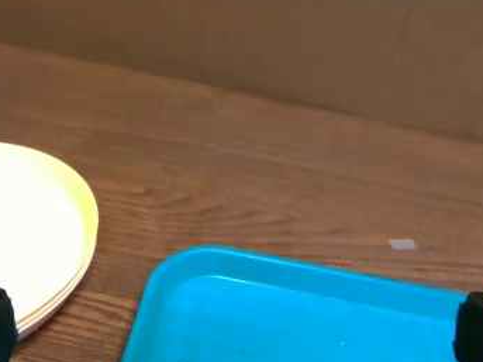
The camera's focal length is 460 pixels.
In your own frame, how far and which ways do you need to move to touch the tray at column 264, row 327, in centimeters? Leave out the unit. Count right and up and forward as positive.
(1.8, -15.8, 14.2)
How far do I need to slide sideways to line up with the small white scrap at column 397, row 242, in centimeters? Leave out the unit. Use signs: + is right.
14.2
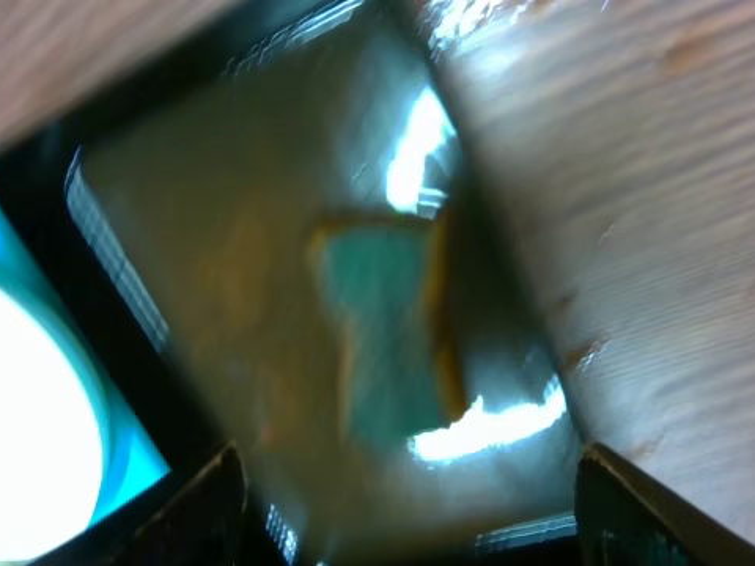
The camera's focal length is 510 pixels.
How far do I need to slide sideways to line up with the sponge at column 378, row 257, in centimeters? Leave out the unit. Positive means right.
-1.3
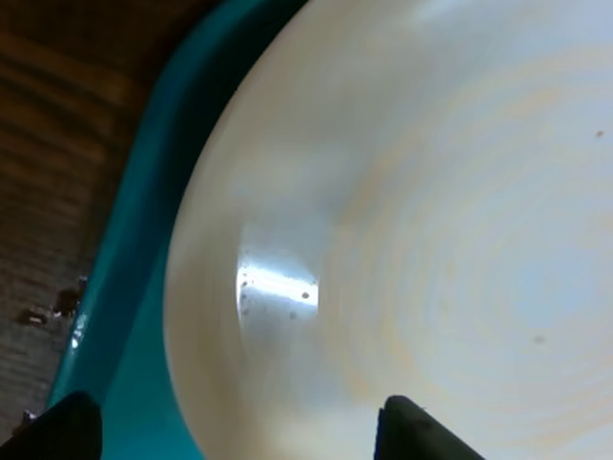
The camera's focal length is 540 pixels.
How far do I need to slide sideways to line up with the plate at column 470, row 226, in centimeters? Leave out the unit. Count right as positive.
5.7
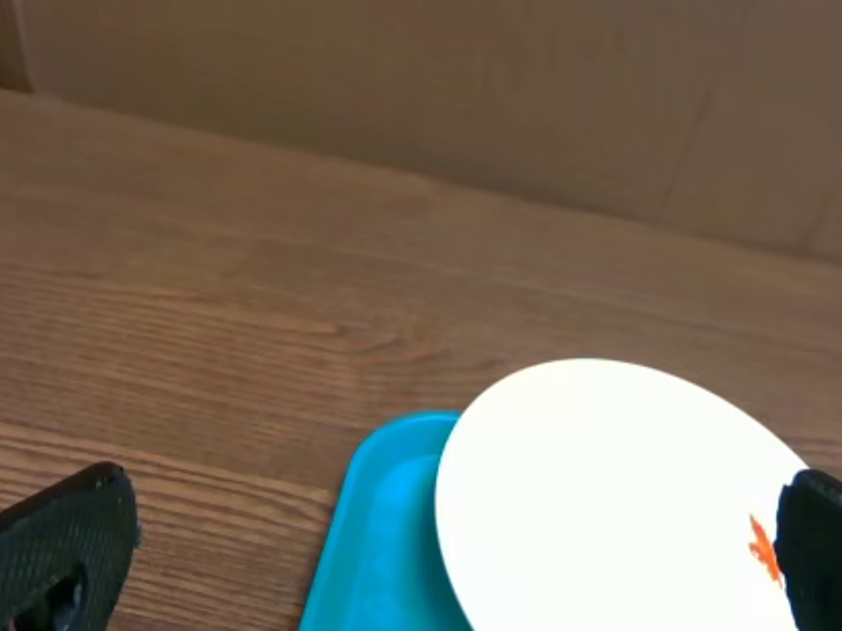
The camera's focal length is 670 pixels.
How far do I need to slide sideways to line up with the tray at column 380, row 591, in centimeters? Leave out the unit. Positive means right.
-3.0
